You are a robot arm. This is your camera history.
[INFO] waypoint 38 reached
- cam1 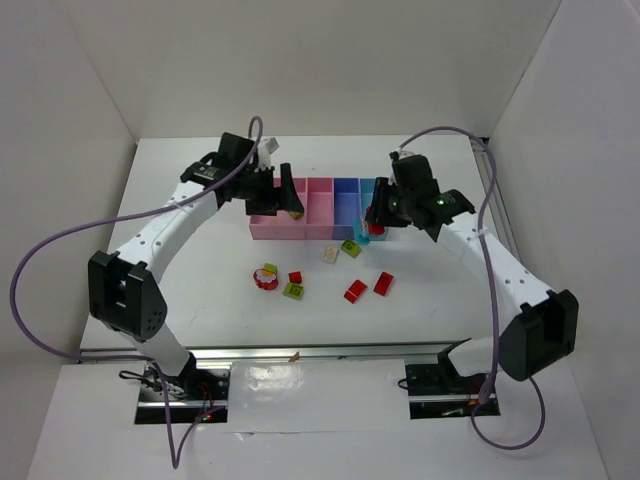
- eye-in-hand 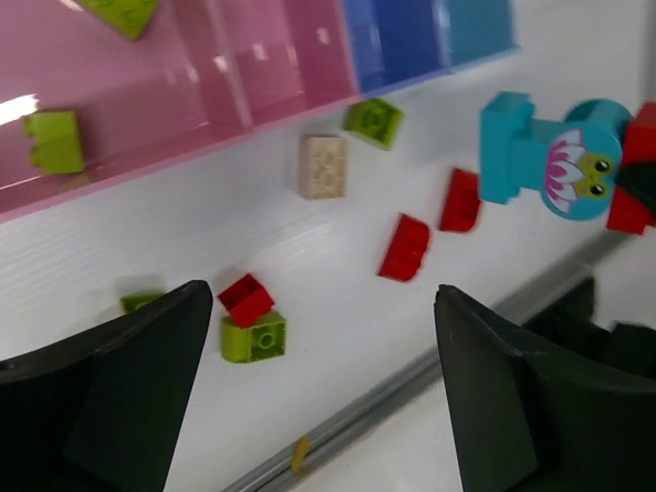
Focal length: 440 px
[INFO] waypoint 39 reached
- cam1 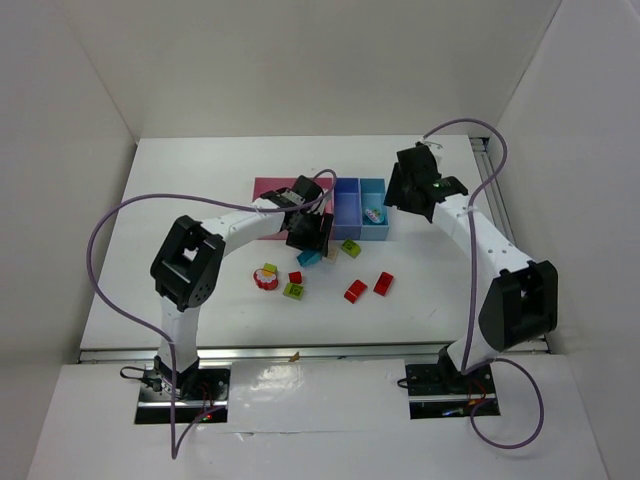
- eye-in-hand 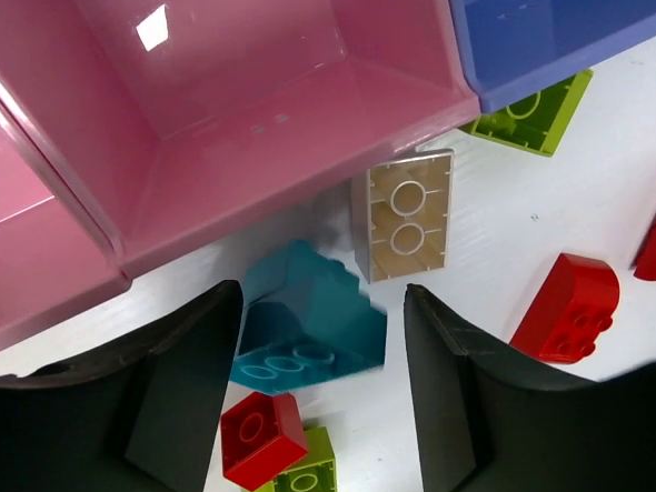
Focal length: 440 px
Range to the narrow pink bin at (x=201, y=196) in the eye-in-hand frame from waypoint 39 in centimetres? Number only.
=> 9.0
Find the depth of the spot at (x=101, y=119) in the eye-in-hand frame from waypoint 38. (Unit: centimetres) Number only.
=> 26.4
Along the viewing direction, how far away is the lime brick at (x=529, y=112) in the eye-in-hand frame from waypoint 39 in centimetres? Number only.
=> 14.6
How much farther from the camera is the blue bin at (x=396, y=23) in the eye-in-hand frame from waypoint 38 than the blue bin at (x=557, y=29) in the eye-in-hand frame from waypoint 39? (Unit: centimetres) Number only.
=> 22.2
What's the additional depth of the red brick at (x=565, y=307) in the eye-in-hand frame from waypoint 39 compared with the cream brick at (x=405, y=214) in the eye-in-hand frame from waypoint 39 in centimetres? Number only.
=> 5.2
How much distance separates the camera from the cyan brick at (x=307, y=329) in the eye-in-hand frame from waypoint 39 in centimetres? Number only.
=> 12.8
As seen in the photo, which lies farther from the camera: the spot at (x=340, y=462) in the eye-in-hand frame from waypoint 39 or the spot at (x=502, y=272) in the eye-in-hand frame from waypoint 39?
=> spot at (x=340, y=462) in the eye-in-hand frame from waypoint 39
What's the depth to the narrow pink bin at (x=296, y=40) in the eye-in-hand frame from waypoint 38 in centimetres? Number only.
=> 30.2
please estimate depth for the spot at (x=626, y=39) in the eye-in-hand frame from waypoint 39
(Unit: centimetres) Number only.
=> 8.3
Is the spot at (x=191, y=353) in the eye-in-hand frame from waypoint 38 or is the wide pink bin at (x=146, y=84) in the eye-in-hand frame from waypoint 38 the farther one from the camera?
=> wide pink bin at (x=146, y=84) in the eye-in-hand frame from waypoint 38
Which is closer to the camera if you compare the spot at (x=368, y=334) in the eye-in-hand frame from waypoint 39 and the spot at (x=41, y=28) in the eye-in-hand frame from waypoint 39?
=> spot at (x=41, y=28) in the eye-in-hand frame from waypoint 39
